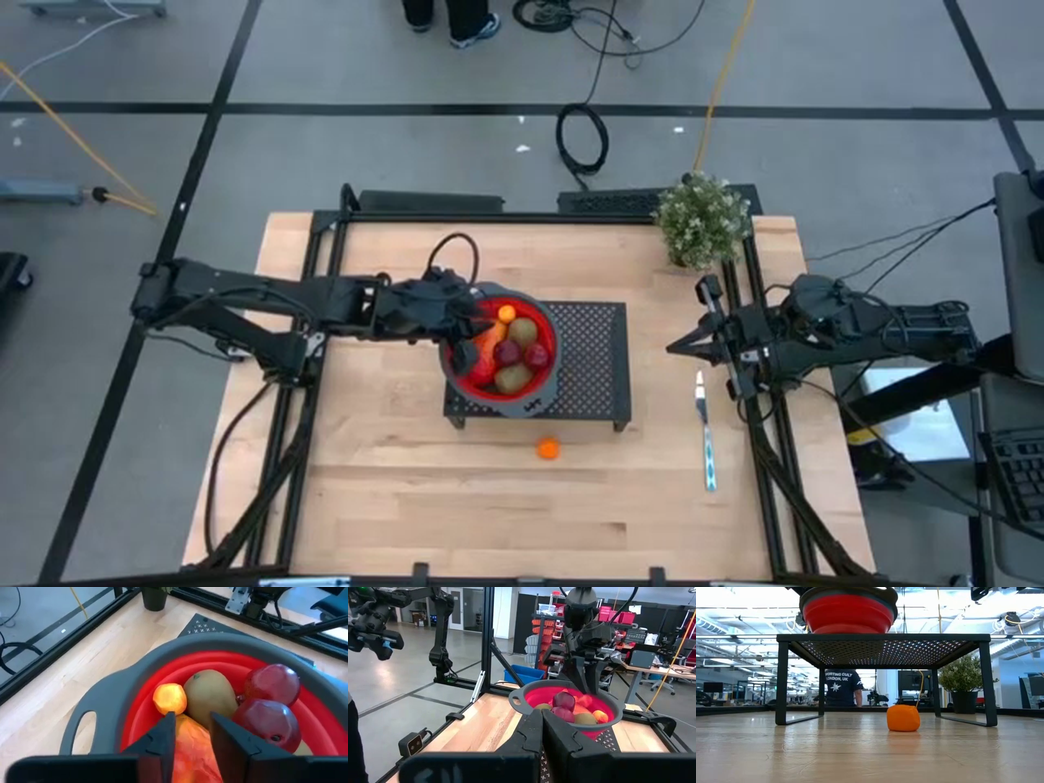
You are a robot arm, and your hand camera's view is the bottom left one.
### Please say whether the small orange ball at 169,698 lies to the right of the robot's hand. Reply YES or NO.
NO

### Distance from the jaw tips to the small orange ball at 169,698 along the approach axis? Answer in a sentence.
To be level with the small orange ball at 169,698, the gripper must still advance 3.2 cm.

